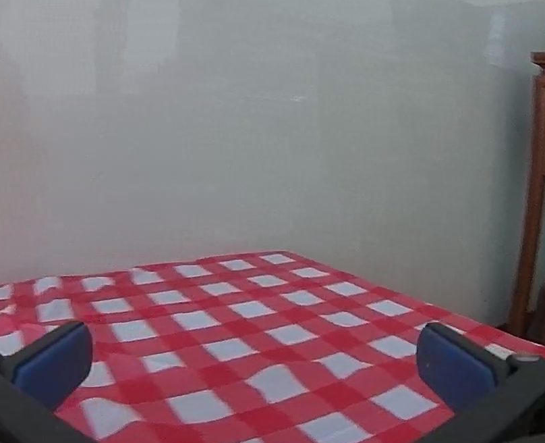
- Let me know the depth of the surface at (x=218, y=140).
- Approximately 0.594 meters.
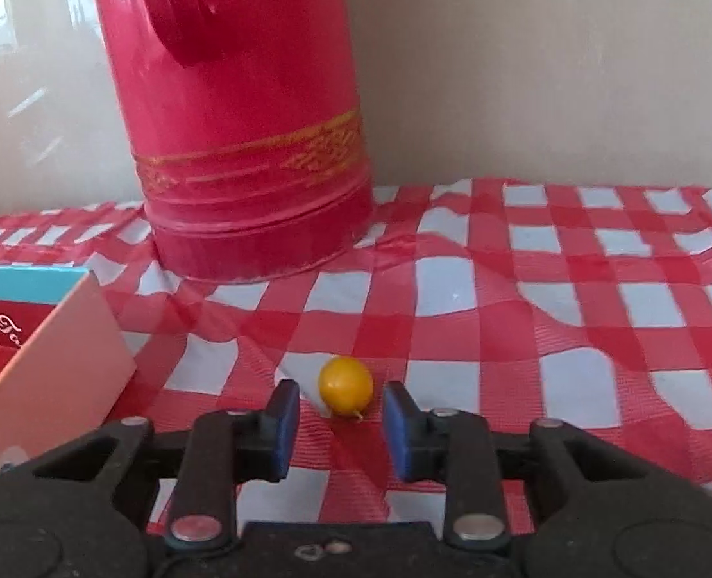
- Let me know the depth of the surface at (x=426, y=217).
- Approximately 0.282 meters.
